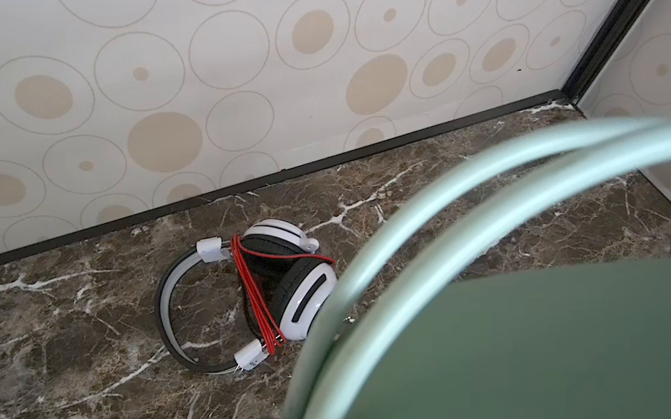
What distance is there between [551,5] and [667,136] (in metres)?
0.72

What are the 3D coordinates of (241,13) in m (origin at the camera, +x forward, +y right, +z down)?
(0.465, -0.113, -0.215)

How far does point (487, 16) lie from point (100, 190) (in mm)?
625

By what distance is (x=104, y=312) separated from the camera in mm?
514

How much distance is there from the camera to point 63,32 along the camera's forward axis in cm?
39.4

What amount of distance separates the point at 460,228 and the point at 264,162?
0.62 m

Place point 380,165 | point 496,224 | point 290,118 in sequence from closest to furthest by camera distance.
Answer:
point 496,224 → point 290,118 → point 380,165

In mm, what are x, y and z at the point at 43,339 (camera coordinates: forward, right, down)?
(487, -382, 159)

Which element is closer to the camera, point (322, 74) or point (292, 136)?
point (322, 74)

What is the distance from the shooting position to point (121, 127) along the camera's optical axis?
50.6 cm

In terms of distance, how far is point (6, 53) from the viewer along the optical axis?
38.3 cm

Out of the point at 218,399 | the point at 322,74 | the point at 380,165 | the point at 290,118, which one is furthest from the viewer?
the point at 380,165

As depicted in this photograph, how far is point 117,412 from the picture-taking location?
0.45 meters

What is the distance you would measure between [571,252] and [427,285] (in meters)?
0.65

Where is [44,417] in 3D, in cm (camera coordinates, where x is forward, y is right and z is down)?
(44.2, -34.6, 23.1)

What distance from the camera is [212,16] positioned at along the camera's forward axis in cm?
45.2

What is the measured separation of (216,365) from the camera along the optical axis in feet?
1.51

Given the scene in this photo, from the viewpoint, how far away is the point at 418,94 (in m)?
0.70

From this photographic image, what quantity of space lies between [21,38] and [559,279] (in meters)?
0.50

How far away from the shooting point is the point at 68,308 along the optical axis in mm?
512

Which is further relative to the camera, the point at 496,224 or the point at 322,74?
the point at 322,74

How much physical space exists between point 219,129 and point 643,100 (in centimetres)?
71.7

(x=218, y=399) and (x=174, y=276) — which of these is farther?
(x=174, y=276)
